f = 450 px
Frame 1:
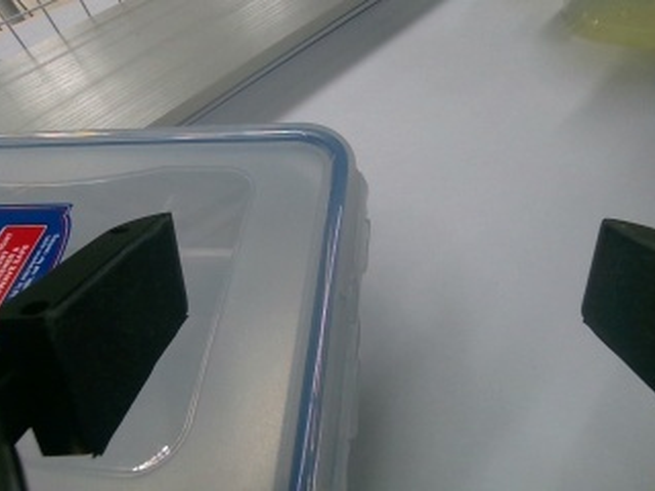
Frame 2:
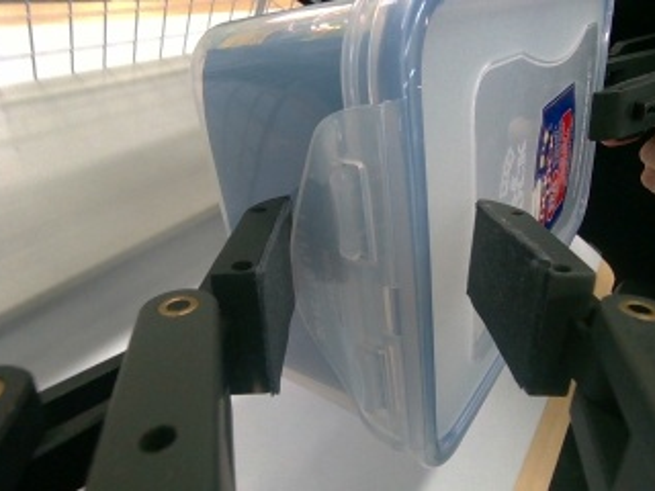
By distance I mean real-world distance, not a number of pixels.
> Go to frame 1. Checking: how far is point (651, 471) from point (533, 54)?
They're about 23.1cm apart.
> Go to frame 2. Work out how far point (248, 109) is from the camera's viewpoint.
Approximately 13.2cm.
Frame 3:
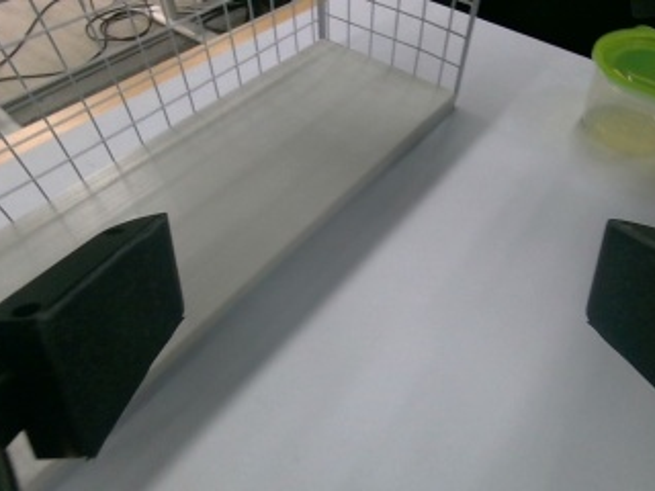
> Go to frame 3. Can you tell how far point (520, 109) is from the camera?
39.2cm or so.
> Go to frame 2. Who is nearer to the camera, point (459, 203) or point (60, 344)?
Point (459, 203).
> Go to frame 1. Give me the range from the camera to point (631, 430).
Roughly 13.7cm.
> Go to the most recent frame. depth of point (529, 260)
Depth: 28.9cm.
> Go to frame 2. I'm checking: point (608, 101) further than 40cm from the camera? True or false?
False
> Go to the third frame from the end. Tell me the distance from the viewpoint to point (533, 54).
About 26.3cm from the camera.
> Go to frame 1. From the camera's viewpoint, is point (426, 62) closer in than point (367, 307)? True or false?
False
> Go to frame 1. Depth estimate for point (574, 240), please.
Roughly 18.2cm.
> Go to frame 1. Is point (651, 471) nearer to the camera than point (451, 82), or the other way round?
Point (651, 471) is closest.
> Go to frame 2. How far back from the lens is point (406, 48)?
The depth is 9.4cm.
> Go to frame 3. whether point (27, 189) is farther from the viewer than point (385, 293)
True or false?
True
